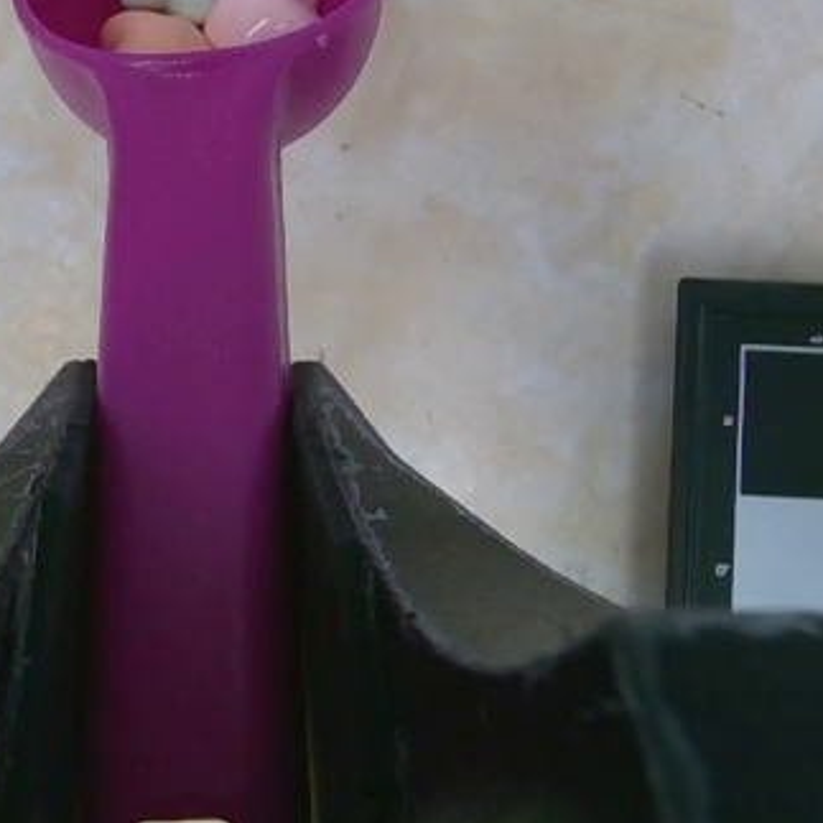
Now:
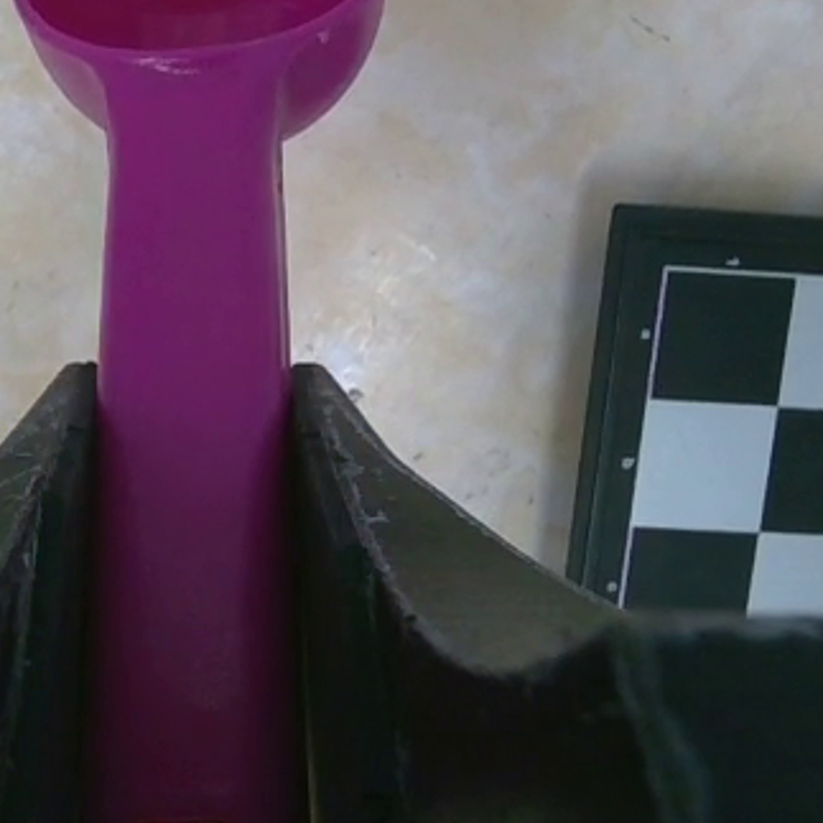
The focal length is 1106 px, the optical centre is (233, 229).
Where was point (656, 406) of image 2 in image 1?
[747, 503]
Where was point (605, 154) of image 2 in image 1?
[665, 234]
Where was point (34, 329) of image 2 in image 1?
hidden
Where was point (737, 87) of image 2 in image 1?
[800, 163]
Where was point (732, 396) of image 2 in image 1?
out of view
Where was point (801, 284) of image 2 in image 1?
out of view
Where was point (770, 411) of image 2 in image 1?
out of view
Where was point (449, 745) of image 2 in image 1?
on the gripper
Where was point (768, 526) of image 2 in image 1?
out of view
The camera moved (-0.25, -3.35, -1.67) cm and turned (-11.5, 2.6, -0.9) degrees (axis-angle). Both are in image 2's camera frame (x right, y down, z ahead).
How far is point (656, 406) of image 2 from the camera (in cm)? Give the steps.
Match in image 1: (747, 503)
Lens distortion: small
With the camera's turn undone = (747, 503) rotated by (11.5, -2.6, 0.9) degrees = (671, 280)
Parallax in y = 280 - 406 = -126 px
Pixels from centre = 280 - 229 = 51 px
Depth = (focal length · move down - pixels from centre · move ahead) / parallax = (1106 · (-3.35) - 51 · (-1.67)) / (-126) = (-3705.1 - (-85.17)) / (-126) = -3619.93 / (-126) = 28.7 cm
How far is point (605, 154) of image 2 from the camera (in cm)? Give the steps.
Match in image 1: (665, 234)
Lens distortion: small
With the camera's turn undone = (665, 234) rotated by (11.5, -2.6, 0.9) degrees = (617, 17)
Parallax in y = 17 - 154 = -137 px
Pixels from centre = 17 - 229 = -212 px
Depth = (focal length · move down - pixels from centre · move ahead) / parallax = (1106 · (-3.35) - (-212) · (-1.67)) / (-137) = (-3705.1 - 354.04) / (-137) = -4059.14 / (-137) = 29.6 cm
